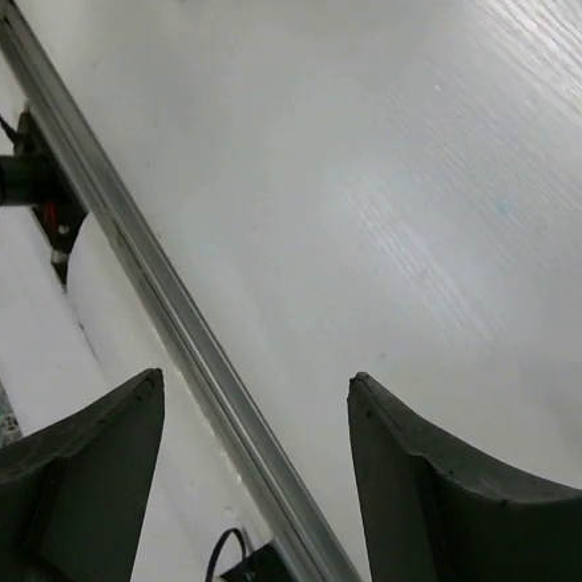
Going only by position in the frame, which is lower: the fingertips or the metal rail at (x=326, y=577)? the metal rail at (x=326, y=577)
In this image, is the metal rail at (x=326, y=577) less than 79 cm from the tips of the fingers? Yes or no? yes
